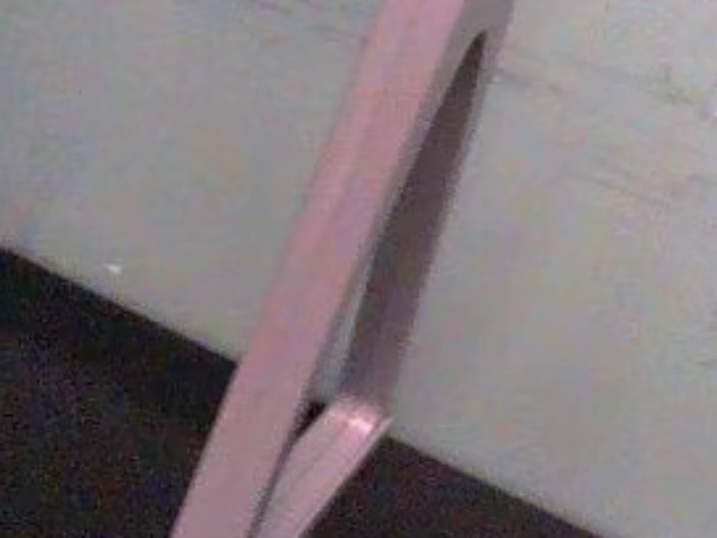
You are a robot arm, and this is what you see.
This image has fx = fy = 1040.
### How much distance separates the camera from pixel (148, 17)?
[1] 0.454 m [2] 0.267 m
[1]

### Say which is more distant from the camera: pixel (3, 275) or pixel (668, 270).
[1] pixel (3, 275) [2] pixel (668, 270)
[1]

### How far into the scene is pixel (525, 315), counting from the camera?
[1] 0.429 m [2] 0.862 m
[1]

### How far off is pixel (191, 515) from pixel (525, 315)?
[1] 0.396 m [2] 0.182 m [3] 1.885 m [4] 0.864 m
[2]

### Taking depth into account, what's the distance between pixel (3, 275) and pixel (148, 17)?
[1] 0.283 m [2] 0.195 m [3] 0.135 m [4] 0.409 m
[3]

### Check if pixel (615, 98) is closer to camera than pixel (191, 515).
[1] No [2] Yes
[1]

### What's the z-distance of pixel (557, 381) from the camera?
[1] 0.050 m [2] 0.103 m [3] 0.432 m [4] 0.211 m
[3]

